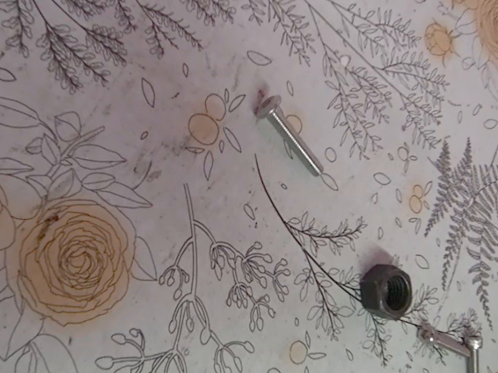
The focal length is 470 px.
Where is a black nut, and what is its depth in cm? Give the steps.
Location: (387, 285)
Edge pixels: (359, 285), (412, 296)
Apparent size = √((412 - 359)² + (296 - 285)²) = 54 px
Actual size ≈ 2.5 cm
Depth = focal length · actual size / apparent size = 470 · 2.5 / 54 = 21.8 cm
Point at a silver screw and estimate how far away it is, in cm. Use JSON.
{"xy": [270, 106], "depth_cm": 18.6}
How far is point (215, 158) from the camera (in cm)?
18.2
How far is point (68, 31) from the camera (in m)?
0.159
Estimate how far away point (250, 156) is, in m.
0.189
